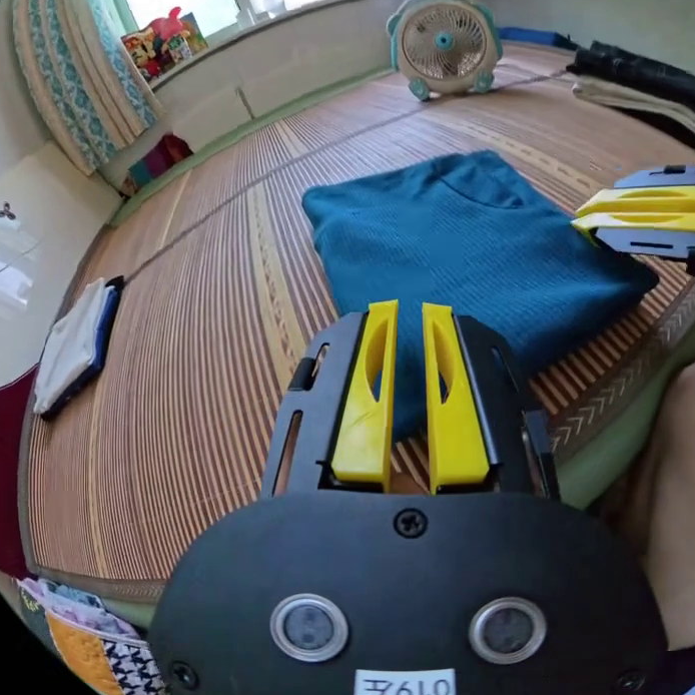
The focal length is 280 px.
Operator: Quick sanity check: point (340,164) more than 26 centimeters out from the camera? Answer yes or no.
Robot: Yes
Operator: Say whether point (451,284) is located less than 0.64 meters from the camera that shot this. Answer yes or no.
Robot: Yes
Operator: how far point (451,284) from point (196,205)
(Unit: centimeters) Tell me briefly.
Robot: The straight-line distance between point (451,284) and point (196,205) is 100.0 centimeters.
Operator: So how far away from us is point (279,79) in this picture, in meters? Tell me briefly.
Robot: Point (279,79) sits 1.338 meters from the camera.
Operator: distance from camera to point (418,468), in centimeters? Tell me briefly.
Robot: The z-distance from the camera to point (418,468) is 26.1 centimeters.
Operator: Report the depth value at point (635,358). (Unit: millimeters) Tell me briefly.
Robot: Point (635,358) lies at roughly 197 millimeters from the camera.
